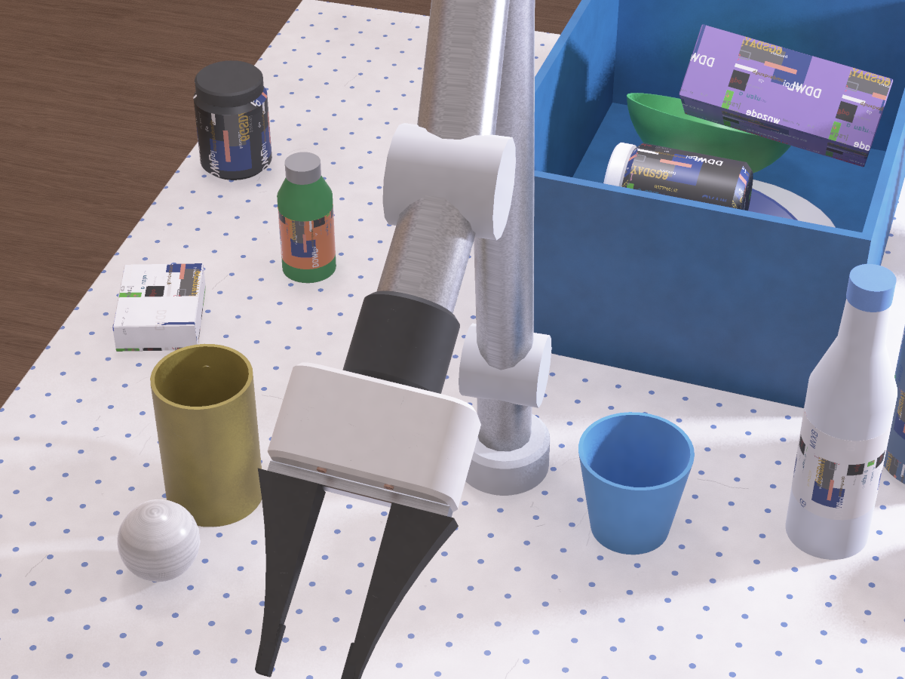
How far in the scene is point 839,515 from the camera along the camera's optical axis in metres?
1.258

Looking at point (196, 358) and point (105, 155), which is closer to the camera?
point (196, 358)

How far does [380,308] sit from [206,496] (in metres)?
0.455

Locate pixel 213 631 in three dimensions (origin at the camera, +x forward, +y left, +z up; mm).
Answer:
(1233, 165, -201)

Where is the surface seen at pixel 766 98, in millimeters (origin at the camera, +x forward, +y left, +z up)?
(1472, -259, 199)

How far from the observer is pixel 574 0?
335.3 centimetres

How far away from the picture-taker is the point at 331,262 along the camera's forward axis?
1544 mm

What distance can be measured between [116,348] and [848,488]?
1.980 ft

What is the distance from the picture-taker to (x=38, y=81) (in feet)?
10.246

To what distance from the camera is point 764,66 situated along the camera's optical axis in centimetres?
147.4

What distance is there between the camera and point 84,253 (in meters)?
2.726

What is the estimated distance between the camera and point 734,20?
1.671 meters

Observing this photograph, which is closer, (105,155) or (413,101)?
(413,101)

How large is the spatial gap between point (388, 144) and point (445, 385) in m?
0.361

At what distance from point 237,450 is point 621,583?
289mm

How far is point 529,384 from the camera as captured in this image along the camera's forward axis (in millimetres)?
1271

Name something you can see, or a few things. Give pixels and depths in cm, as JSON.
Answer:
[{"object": "mug", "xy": [208, 436], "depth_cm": 125.7}, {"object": "bottle", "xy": [845, 425], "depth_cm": 120.7}]
